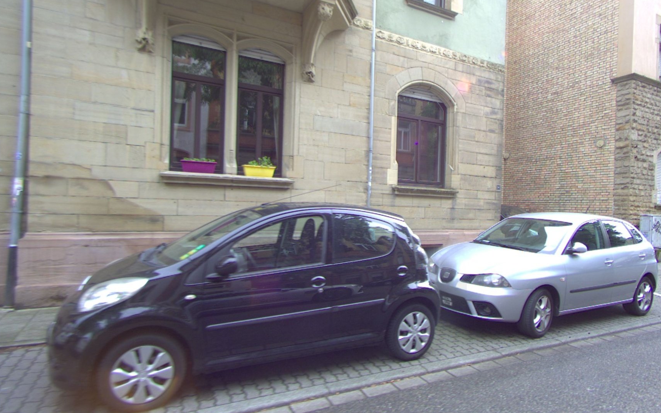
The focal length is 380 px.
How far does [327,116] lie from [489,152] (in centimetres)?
418

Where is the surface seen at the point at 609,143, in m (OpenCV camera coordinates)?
(8.70, -1.88, 11.44)

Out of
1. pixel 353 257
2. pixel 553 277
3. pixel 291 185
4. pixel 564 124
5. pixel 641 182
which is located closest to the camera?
pixel 353 257

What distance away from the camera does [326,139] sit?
6563mm

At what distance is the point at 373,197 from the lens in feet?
23.7

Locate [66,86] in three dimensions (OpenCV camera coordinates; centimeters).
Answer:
(-337, -147, 501)

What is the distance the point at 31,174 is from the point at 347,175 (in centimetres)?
443

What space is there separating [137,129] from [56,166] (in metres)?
1.05

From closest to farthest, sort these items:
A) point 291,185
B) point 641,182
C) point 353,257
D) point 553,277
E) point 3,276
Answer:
point 353,257, point 553,277, point 3,276, point 291,185, point 641,182

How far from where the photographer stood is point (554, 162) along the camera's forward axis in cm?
1308

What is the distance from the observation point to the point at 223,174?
5.78m

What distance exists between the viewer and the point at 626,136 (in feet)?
36.2

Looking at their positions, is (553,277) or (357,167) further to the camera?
(357,167)

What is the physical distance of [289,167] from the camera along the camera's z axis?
627 centimetres

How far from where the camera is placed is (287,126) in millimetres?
6278

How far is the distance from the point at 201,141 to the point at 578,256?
9.08m

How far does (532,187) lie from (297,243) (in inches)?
498

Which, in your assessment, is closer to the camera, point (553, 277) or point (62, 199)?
point (553, 277)

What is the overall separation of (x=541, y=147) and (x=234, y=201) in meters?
12.1

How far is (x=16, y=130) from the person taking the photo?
4.91m

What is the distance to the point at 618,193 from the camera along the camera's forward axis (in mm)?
11136

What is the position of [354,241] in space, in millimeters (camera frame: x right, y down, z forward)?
(295, 421, 4683)

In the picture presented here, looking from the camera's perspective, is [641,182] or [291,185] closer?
[291,185]
